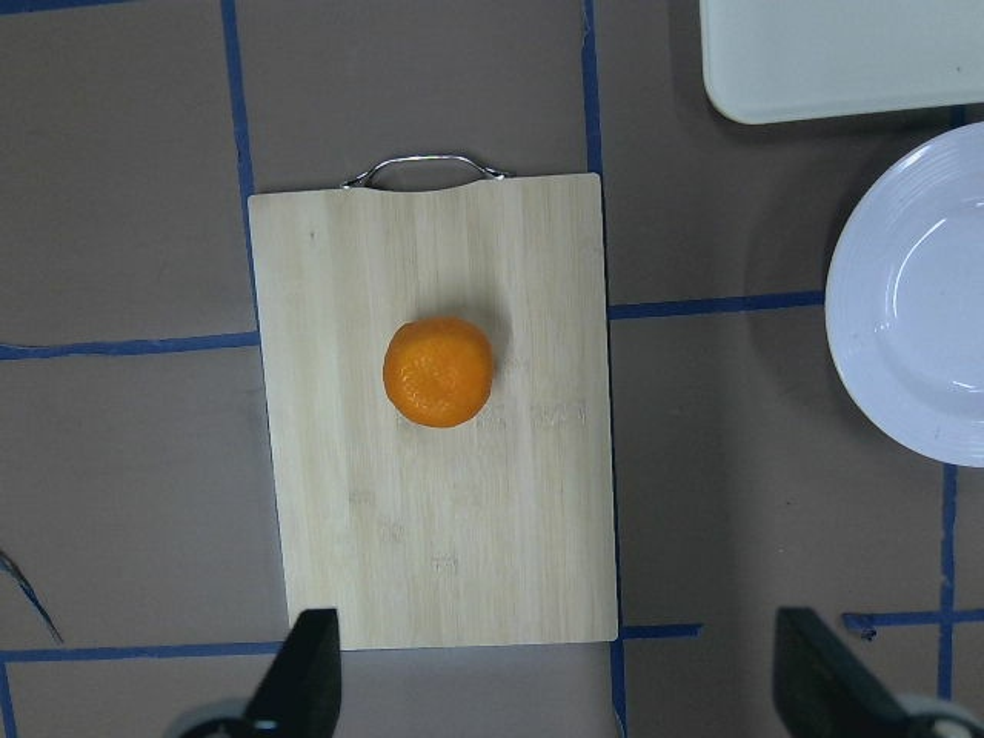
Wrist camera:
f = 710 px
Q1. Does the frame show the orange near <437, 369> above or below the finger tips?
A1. Above.

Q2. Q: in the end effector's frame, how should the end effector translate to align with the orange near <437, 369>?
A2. 4.8 cm to the left, 3.0 cm up.

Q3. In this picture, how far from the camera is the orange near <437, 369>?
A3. 43.1 cm.

